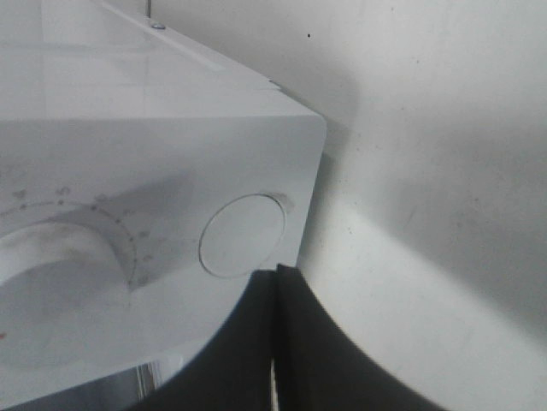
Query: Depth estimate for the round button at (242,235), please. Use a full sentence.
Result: Measured from the camera, the round button at (242,235) is 0.154 meters away.
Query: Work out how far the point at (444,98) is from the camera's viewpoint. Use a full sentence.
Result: Looking through the camera, the point at (444,98) is about 0.132 meters away.
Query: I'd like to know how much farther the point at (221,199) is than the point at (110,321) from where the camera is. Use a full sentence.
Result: The distance from the camera to the point at (221,199) exceeds that to the point at (110,321) by 0.021 meters.
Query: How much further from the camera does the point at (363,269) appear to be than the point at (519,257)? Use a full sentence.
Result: Along the optical axis, the point at (363,269) is offset behind the point at (519,257) by 0.053 meters.
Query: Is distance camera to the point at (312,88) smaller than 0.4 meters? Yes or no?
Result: Yes
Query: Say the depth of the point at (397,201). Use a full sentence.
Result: The point at (397,201) sits 0.153 meters from the camera.
